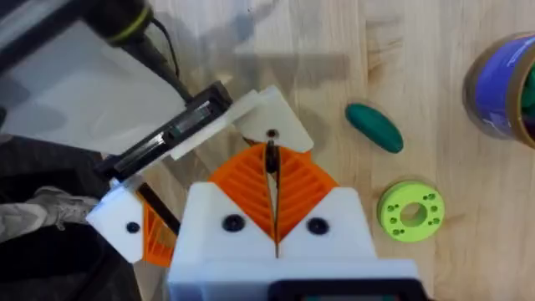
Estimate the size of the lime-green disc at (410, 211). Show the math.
True span ~ 9.2 cm
Endpoints: (377, 211), (444, 211)
Span in pixels = 444 - 377 = 67 px
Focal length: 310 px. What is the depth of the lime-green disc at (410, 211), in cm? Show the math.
Depth = focal length * true span / span in pixels = 310 * 9.2 / 67 = 42.6 cm
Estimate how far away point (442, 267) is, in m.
0.469
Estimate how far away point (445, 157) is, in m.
0.423
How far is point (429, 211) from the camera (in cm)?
42.0
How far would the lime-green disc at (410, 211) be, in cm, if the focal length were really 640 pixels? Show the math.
Depth = focal length * true span / span in pixels = 640 * 9.2 / 67 = 87.9 cm
